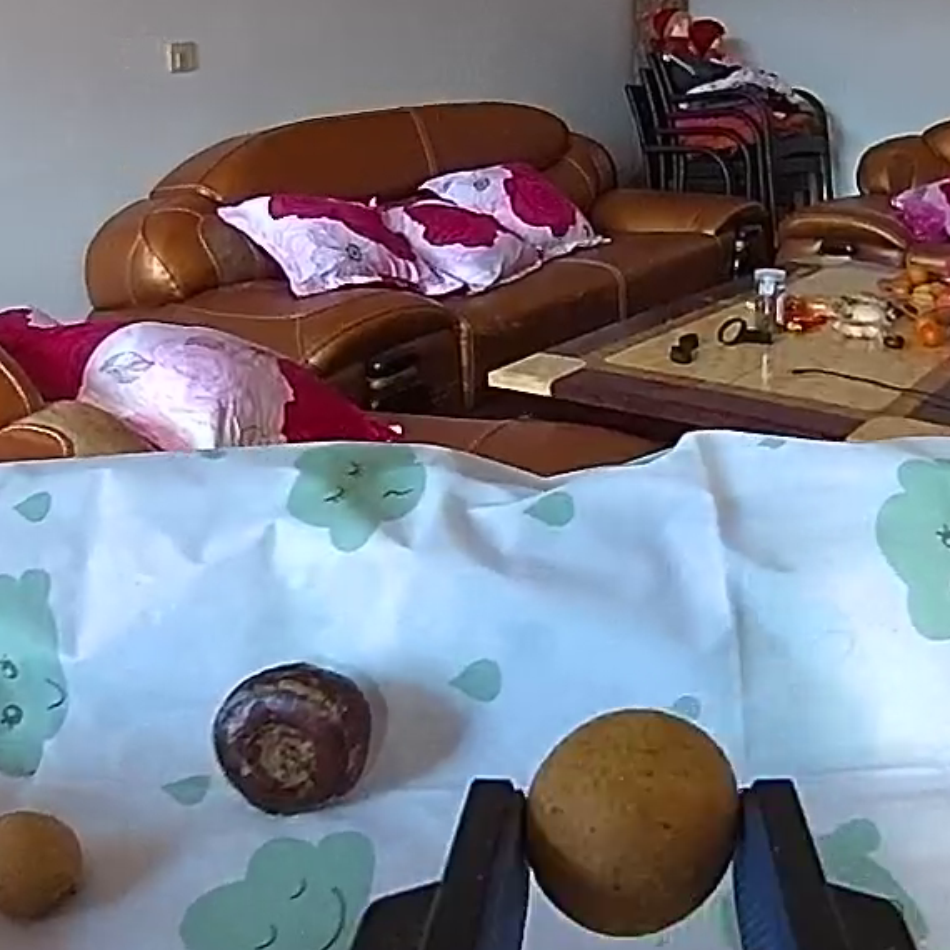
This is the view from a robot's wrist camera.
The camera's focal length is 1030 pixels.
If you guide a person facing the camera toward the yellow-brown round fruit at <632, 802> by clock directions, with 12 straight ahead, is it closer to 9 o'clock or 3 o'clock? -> 9 o'clock
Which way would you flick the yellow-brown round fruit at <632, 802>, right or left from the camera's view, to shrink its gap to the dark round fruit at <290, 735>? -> left
